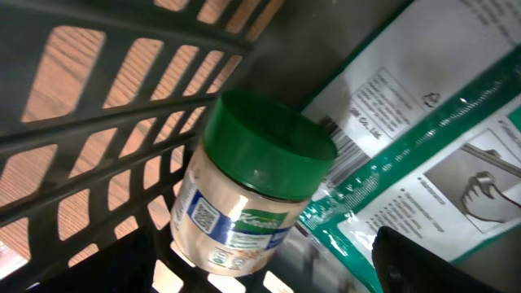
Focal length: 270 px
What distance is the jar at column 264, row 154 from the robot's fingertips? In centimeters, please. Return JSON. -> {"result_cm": 3.2}
